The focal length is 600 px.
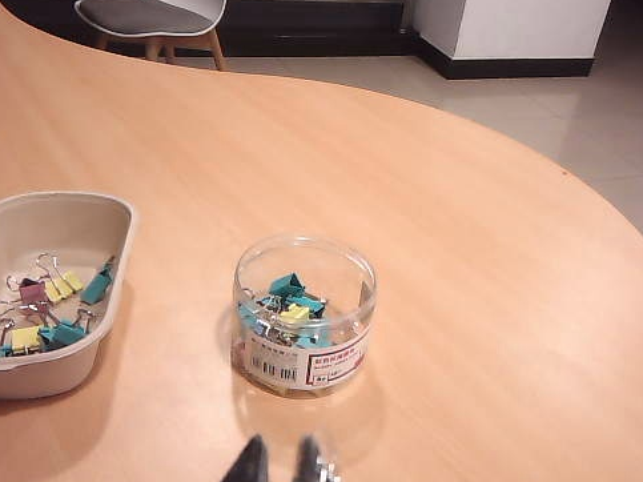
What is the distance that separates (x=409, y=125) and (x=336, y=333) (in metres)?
0.490

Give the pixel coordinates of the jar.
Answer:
(302, 312)

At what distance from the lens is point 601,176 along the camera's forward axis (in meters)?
2.625

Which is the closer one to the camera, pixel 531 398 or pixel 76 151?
pixel 531 398

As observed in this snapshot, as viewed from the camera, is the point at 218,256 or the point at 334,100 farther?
the point at 334,100

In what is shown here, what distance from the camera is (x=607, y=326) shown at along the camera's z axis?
502 millimetres

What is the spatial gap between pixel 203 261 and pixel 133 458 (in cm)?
19.3

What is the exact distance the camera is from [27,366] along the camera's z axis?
1.162ft

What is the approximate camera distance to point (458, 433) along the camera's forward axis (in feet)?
1.313

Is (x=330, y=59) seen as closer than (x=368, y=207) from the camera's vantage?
No

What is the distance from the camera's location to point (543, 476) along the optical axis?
1.243 feet

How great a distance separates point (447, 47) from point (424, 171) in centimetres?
297.7

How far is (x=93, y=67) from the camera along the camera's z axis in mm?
878

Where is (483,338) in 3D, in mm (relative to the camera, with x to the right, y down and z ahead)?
(127, 77, 476)

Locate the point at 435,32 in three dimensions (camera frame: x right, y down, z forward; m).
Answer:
(0.671, -1.222, 3.493)

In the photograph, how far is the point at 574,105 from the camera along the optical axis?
3.317 m

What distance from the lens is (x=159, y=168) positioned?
0.652m

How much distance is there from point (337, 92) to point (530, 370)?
55.6 cm
